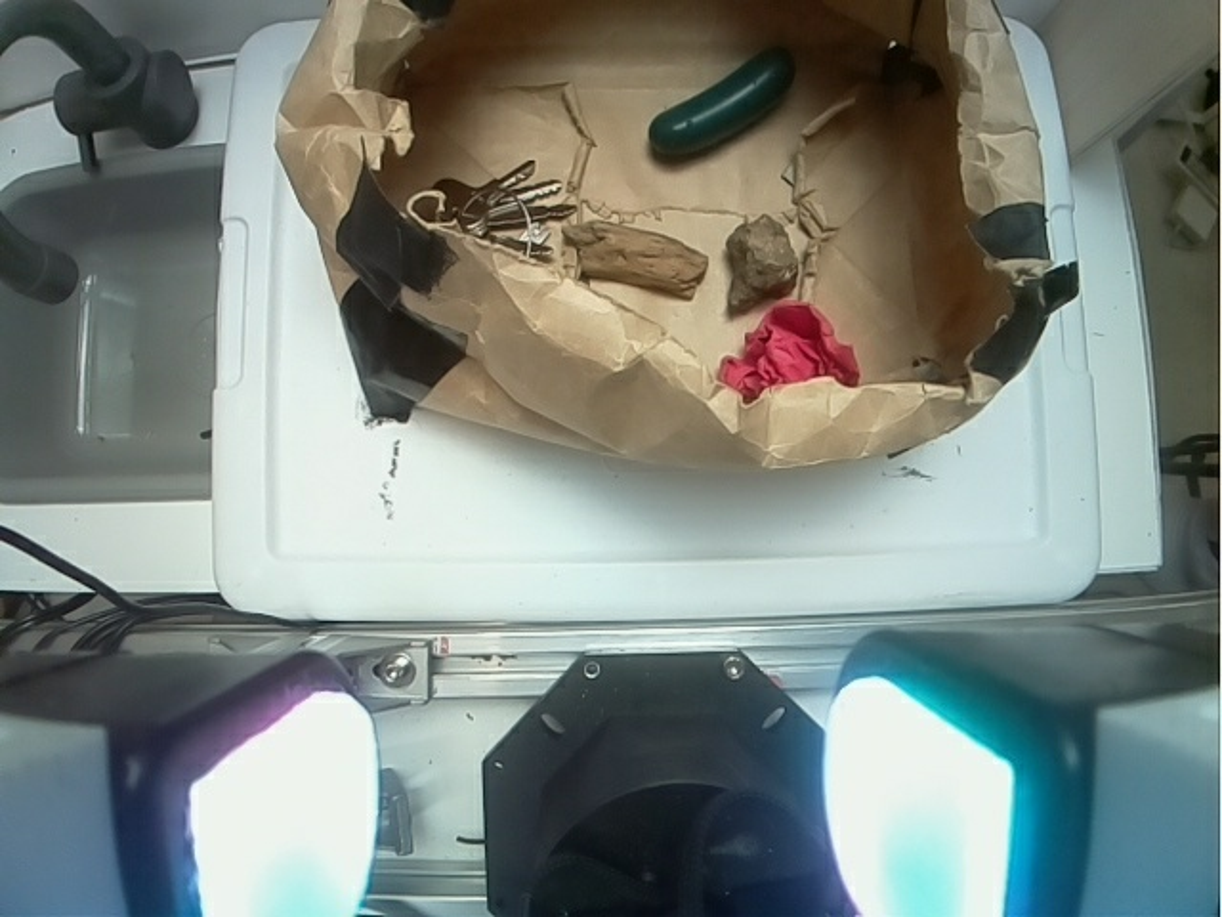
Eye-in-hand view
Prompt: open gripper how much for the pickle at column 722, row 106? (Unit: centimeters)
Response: That'd be about 2.6cm.

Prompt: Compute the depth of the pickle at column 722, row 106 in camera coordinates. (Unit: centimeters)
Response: The depth is 28.0cm.

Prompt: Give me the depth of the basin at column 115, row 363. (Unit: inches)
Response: Somewhere near 11.6in.

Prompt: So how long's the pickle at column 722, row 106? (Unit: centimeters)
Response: It comes to about 8.0cm.

